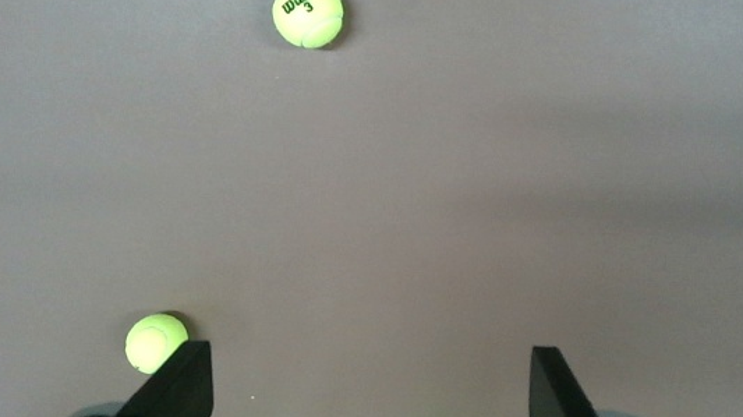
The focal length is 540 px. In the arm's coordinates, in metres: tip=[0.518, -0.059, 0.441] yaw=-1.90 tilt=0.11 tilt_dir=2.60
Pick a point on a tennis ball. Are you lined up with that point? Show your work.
Tennis ball: at (307, 11)
Going straight down, the gripper lands at: (406, 147)
Gap right in the image ≈ -0.091 m
Gap up in the image ≈ 0.143 m
Image right, in the arm's axes = (cos(yaw), sin(yaw)) = (cos(-1.90), sin(-1.90)) = (-0.323, -0.946)
Image up, in the arm's axes = (-sin(yaw), cos(yaw)) = (0.946, -0.323)
Move = gap right × image right + gap up × image up = -0.091 × (-0.323, -0.946) + 0.143 × (0.946, -0.323) = (0.165, 0.040) m
New position = tip + move = (0.518, -0.059) + (0.165, 0.040) = (0.683, -0.019) m
Length of the move = √(0.165² + 0.040²) = 0.170 m
Lined up (within 0.02 m)? 0.170 ≥ 0.02, so no
